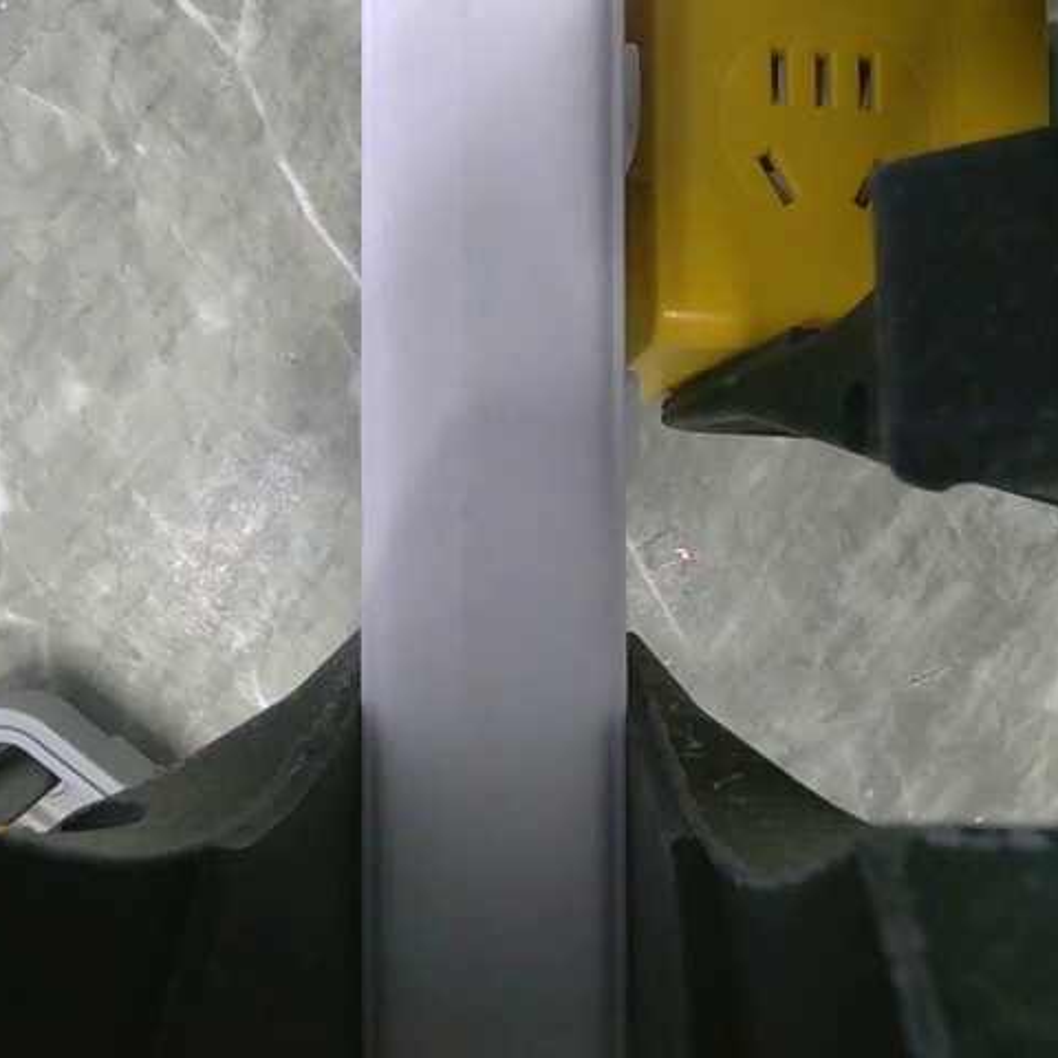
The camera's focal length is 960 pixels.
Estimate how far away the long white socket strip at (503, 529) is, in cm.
10.7
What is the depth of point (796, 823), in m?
0.076
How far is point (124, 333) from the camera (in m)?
0.215
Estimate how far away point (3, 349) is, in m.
0.213
